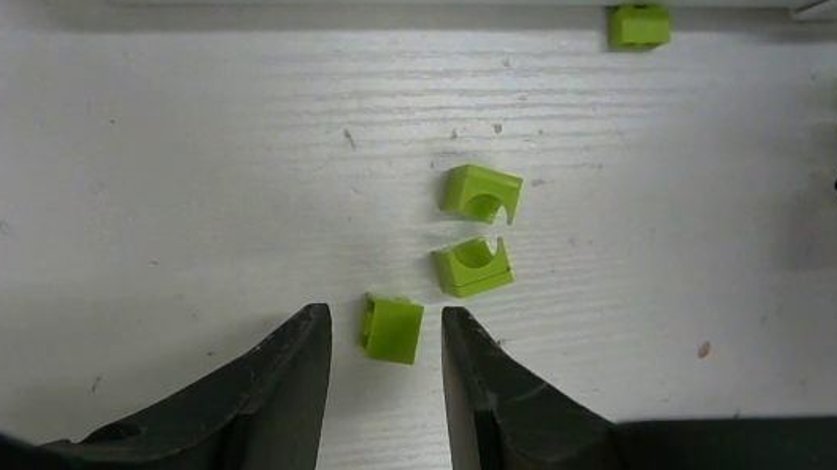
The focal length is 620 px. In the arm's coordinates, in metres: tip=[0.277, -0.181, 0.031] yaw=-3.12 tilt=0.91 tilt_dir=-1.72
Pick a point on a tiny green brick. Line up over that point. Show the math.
Tiny green brick: pixel (391, 323)
Spot straight below the gripper: (381, 312)
Offset right in the picture ≈ 0.003 m
Offset up in the picture ≈ -0.003 m
Picture right, in the arm's axes = (cos(yaw), sin(yaw)) = (cos(-3.12), sin(-3.12)) = (-1.000, -0.022)
Picture up, in the arm's axes = (-sin(yaw), cos(yaw)) = (0.022, -1.000)
Move = offset right · picture right + offset up · picture up = 0.003 · (-1.000, -0.022) + (-0.003) · (0.022, -1.000) = (-0.003, 0.003) m
New position = tip + move = (0.277, -0.181) + (-0.003, 0.003) = (0.274, -0.178) m
Distance to move = √((-0.003)² + 0.003²) = 0.004 m
Lined up before the move (within 0.02 m)? 0.004 < 0.02, so yes
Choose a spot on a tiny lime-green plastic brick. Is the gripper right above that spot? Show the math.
Tiny lime-green plastic brick: pixel (480, 191)
Spot straight below the gripper: (381, 312)
Offset right in the picture ≈ 0.026 m
Offset up in the picture ≈ 0.031 m
Picture right, in the arm's axes = (cos(yaw), sin(yaw)) = (cos(-3.12), sin(-3.12)) = (-1.000, -0.022)
Picture up, in the arm's axes = (-sin(yaw), cos(yaw)) = (0.022, -1.000)
Move = offset right · picture right + offset up · picture up = 0.026 · (-1.000, -0.022) + 0.031 · (0.022, -1.000) = (-0.025, -0.032) m
New position = tip + move = (0.277, -0.181) + (-0.025, -0.032) = (0.252, -0.213) m
Distance to move = √((-0.025)² + (-0.032)²) = 0.041 m
Lined up (within 0.02 m)? 0.041 ≥ 0.02, so no
